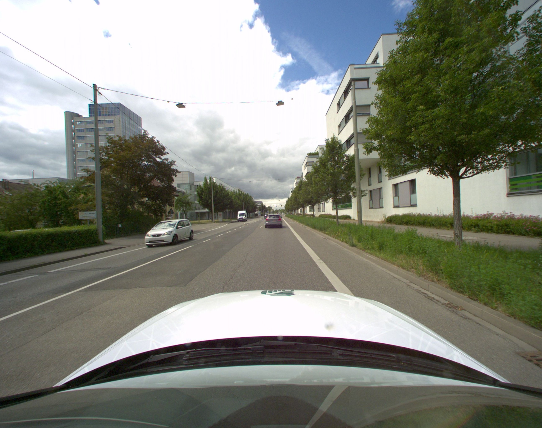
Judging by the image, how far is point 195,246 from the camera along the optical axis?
10.1 m

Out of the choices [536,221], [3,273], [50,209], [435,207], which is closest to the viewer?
[3,273]

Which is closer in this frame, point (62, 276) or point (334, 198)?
point (62, 276)

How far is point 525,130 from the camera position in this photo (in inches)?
174

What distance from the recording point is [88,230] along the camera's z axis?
482 inches

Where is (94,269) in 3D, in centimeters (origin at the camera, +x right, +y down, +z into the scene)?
(-576, 179, 649)

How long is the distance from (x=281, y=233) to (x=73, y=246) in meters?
12.5

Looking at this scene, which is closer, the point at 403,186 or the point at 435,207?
the point at 435,207

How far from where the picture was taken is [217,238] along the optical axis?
1353 centimetres

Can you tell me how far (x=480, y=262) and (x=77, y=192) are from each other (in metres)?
34.4

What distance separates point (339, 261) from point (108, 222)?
2118cm

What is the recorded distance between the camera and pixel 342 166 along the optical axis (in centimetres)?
1555

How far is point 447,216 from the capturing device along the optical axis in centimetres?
1285

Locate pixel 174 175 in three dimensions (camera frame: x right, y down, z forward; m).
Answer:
(-10.74, -3.99, 21.69)

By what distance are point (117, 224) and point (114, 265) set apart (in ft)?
52.7

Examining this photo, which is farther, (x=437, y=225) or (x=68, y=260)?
(x=437, y=225)

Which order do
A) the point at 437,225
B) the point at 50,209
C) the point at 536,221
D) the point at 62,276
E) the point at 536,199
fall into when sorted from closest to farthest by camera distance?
the point at 62,276
the point at 536,221
the point at 536,199
the point at 437,225
the point at 50,209

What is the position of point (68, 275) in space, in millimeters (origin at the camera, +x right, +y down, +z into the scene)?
(-6018, 1811, 5920)

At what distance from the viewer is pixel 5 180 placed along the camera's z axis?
39178 mm

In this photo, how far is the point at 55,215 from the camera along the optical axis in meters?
22.8

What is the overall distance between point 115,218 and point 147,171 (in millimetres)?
5665

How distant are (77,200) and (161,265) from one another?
2591cm

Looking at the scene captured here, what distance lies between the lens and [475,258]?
402cm
